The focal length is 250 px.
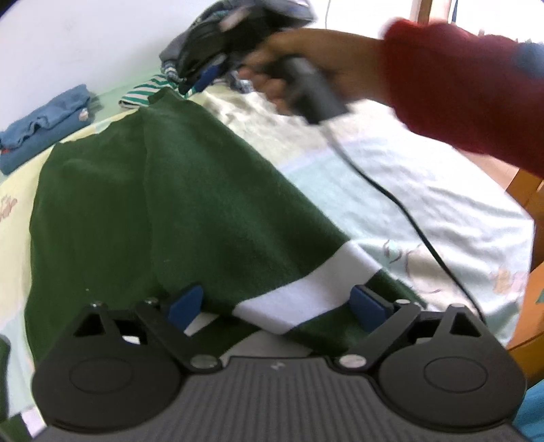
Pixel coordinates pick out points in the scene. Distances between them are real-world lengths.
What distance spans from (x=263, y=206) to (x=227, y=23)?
177 mm

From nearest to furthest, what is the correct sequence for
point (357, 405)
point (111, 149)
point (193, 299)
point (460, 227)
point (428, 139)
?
point (357, 405)
point (193, 299)
point (460, 227)
point (111, 149)
point (428, 139)

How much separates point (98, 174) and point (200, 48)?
0.621 ft

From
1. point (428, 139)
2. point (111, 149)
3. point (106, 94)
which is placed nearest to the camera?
point (111, 149)

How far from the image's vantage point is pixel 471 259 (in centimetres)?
20.6

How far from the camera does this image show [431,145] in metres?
0.34

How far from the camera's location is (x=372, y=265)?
17.5 centimetres

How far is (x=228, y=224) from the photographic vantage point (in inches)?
7.82

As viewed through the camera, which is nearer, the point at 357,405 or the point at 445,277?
the point at 357,405

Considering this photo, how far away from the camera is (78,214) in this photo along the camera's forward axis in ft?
0.69

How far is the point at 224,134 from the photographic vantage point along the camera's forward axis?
274 mm

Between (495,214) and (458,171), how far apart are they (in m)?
0.09

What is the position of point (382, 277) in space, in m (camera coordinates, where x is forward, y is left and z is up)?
(0.167, -0.071, -0.036)

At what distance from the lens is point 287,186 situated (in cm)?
22.4

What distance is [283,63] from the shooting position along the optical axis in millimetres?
184

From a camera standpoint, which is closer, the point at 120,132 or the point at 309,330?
the point at 309,330

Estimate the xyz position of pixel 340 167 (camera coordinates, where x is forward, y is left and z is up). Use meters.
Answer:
(0.282, -0.069, 0.068)

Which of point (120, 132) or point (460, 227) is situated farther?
point (120, 132)

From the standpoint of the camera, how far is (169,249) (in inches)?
7.33

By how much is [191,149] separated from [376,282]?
229 mm

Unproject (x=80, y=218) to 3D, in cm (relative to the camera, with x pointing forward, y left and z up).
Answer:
(20.7, 21.1, 0.9)

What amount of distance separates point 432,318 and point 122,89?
0.68 m

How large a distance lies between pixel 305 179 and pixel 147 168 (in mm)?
175
